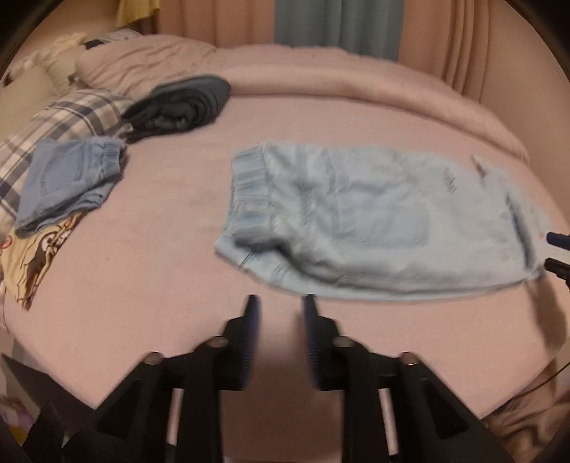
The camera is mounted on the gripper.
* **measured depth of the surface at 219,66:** 45 centimeters
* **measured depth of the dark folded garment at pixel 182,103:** 30 centimeters
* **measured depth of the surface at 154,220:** 19 centimeters
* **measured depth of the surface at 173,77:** 44 centimeters
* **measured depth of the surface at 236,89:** 46 centimeters
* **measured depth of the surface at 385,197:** 18 centimeters
